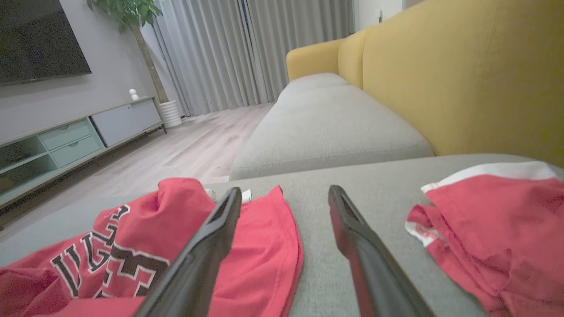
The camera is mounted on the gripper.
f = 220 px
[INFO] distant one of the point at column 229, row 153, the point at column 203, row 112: the point at column 203, row 112
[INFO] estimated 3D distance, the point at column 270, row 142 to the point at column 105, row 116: 2.22m
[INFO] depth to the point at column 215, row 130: 2.49m
